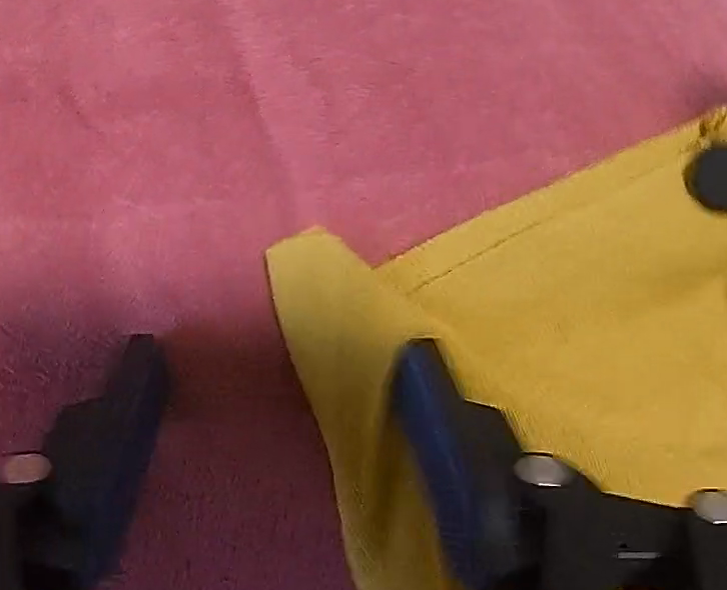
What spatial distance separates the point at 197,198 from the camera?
0.154 m

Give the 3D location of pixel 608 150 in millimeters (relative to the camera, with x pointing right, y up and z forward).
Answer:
(95, 51, 219)

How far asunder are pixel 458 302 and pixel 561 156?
0.083m

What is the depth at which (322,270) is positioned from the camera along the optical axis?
14.8 centimetres

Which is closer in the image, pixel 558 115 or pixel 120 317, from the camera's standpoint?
pixel 120 317

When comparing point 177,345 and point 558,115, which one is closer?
point 177,345

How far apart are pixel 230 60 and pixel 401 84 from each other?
0.057 m

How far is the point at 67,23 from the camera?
0.162 m

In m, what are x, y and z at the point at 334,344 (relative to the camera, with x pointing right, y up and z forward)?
(-0.006, -0.011, 0.139)

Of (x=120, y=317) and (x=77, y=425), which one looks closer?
(x=77, y=425)

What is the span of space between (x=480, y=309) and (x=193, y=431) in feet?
0.255

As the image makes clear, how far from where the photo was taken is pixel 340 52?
0.194 m

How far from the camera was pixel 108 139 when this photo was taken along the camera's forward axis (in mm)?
152

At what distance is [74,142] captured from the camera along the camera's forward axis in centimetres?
14.8

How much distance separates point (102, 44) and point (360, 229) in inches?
3.78

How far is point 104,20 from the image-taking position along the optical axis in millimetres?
167

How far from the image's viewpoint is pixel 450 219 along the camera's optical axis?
0.179 meters
